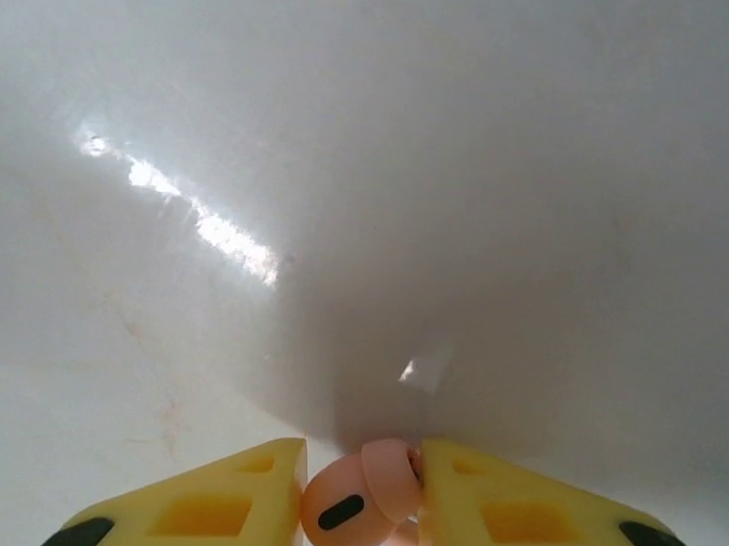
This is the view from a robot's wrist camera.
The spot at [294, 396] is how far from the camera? 9.6 centimetres
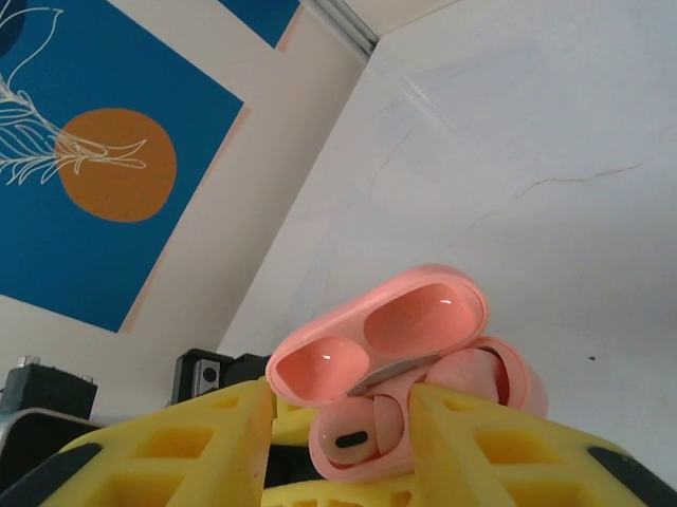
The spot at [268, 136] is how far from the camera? 70.6 centimetres
